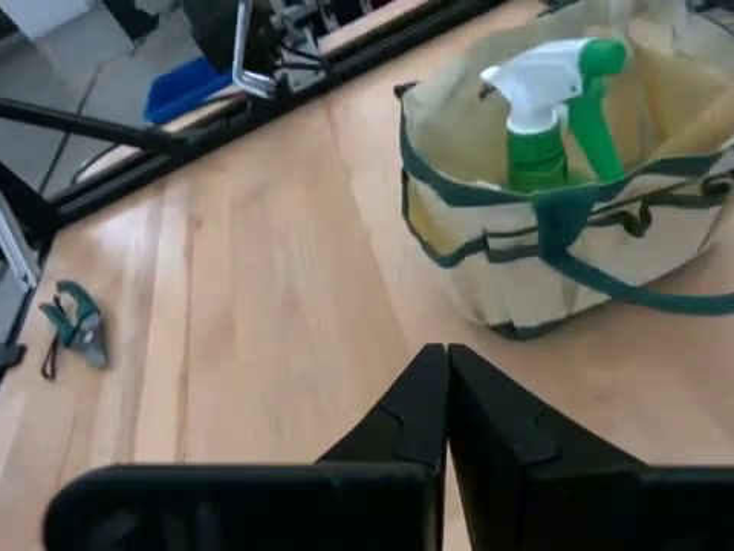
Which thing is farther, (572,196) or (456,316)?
(456,316)

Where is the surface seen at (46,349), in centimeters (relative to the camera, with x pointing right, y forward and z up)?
(-33.8, 53.7, -7.9)

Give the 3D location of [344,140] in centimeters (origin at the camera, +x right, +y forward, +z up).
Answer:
(-2.4, 56.9, 15.5)

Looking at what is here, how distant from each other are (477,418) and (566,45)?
0.666ft

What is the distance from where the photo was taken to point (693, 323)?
0.928ft

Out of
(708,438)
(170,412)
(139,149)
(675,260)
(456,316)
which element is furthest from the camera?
(139,149)

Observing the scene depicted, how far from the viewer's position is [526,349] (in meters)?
0.316

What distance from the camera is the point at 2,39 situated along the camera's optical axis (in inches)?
184.23

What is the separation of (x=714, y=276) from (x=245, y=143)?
1.827 ft

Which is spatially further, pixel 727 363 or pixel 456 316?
pixel 456 316

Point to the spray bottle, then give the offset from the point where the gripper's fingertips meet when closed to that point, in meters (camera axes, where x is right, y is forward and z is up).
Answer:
(545, 114), offset (0.078, 0.147, 0.104)

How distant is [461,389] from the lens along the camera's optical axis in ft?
0.271

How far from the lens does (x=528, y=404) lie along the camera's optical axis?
0.238ft

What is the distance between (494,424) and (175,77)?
2831mm

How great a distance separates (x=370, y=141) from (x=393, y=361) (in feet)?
0.936

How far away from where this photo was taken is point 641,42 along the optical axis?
0.879 feet

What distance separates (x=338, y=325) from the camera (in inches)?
15.53

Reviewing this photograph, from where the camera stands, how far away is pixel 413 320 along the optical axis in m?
0.368
